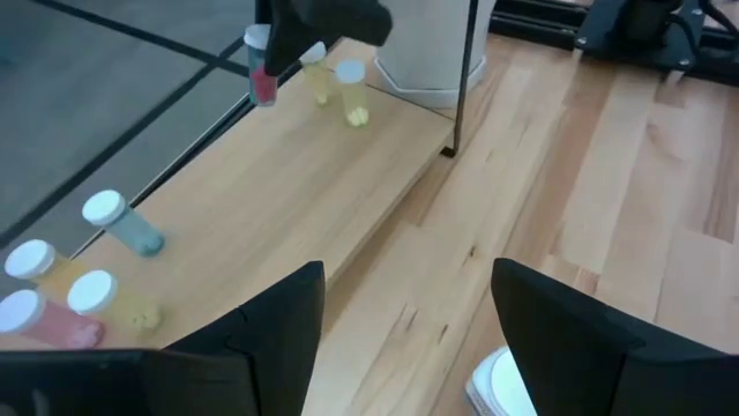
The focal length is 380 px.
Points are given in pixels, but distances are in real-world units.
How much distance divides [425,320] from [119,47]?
8.435 feet

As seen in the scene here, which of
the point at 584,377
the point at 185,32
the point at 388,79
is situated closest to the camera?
the point at 584,377

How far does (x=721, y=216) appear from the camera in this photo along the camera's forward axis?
12.97 inches

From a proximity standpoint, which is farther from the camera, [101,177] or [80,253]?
[101,177]

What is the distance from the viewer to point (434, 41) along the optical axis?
0.363 metres

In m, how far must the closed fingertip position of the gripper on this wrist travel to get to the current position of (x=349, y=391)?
0.209

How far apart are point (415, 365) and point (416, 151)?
0.604 feet

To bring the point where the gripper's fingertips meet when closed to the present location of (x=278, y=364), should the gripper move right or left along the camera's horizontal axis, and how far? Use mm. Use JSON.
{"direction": "left", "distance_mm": 28}

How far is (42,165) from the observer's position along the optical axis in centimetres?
163.9

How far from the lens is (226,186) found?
0.344m

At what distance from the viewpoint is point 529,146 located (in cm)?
39.5

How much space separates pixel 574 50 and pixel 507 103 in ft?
0.391

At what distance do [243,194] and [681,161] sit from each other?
426mm

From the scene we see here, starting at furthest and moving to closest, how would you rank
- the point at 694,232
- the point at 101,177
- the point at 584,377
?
1. the point at 101,177
2. the point at 694,232
3. the point at 584,377

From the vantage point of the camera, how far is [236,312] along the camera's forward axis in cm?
7.2

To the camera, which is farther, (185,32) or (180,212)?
(185,32)

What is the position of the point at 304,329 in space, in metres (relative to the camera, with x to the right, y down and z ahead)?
(-0.016, 0.027, 0.084)

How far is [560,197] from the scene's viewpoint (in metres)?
0.358

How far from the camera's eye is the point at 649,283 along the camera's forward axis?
303mm

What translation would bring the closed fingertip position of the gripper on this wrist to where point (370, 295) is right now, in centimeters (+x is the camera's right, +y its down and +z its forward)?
(-1.3, 5.3, 21.2)

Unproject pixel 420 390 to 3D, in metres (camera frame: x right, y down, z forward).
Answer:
(0.036, 0.133, 0.277)

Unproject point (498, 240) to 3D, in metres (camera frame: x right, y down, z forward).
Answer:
(0.113, 0.026, 0.339)

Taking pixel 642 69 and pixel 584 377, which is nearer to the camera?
pixel 584 377

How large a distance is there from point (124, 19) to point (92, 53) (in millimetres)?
357

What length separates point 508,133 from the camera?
408mm

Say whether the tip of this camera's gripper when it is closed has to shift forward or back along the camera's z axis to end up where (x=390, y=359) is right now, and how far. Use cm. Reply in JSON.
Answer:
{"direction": "forward", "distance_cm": 18.1}
